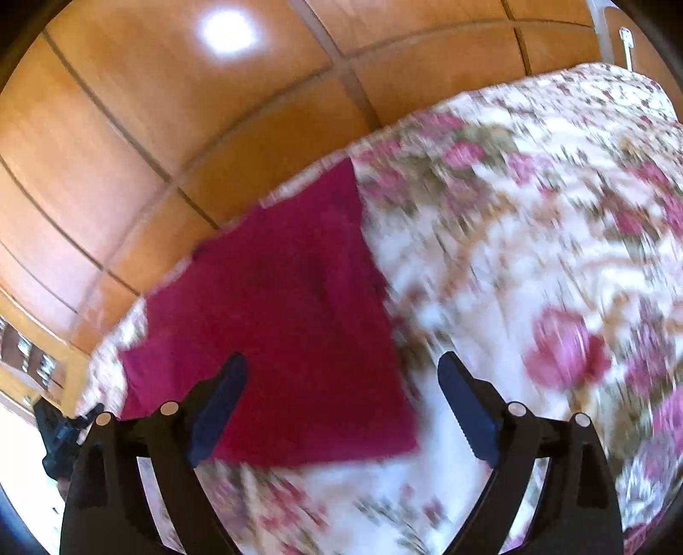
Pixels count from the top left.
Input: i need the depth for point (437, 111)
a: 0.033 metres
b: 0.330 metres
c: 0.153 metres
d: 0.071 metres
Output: b
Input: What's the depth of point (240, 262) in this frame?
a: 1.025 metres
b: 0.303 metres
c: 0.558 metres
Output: b
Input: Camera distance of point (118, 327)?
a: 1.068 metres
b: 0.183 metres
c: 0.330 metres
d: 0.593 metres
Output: d
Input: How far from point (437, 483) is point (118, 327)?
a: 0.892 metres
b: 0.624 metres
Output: a
